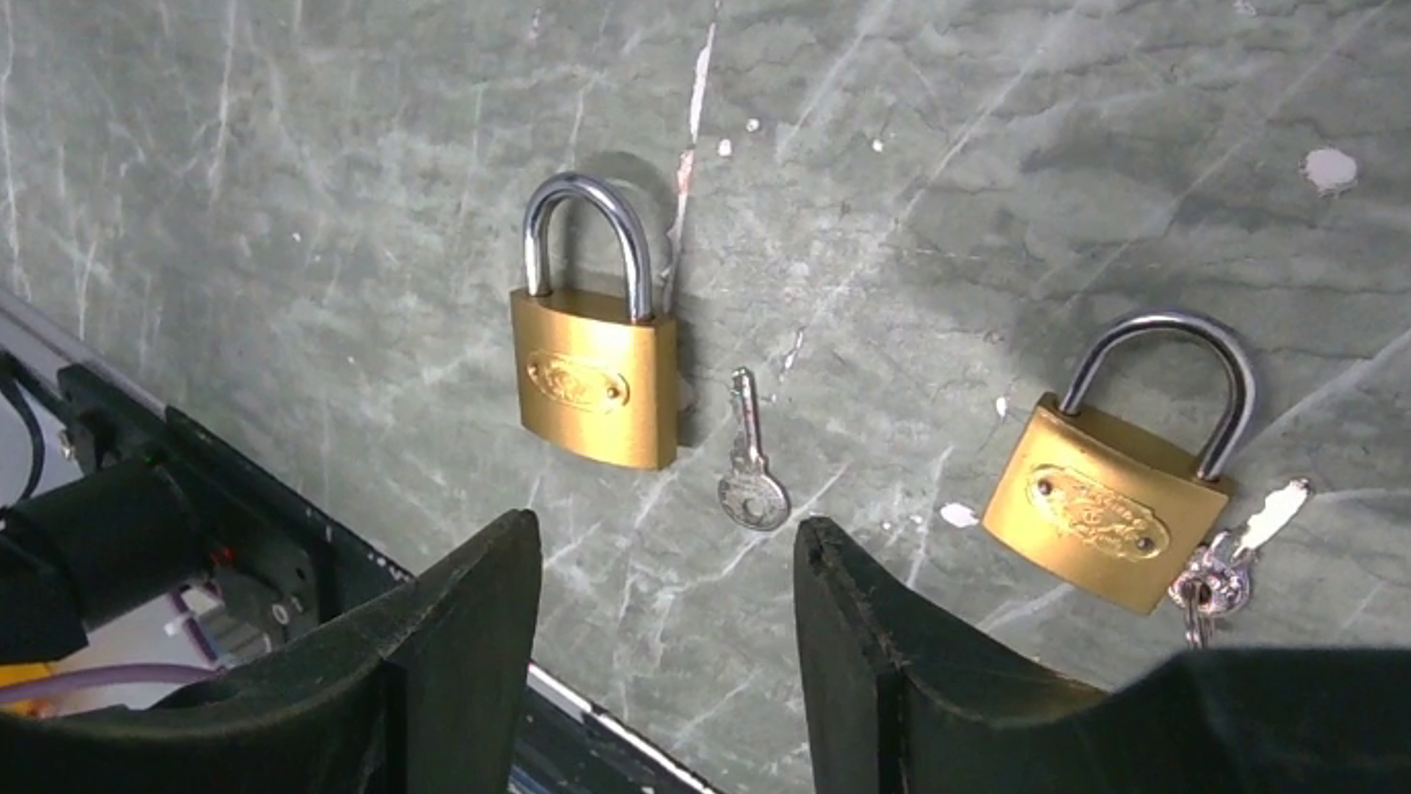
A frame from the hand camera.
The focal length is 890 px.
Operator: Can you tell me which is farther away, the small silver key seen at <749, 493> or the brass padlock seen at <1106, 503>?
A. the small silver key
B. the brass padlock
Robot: A
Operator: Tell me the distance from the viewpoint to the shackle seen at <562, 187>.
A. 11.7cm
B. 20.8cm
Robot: B
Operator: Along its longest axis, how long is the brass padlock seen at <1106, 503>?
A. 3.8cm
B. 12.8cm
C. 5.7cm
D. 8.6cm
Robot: C
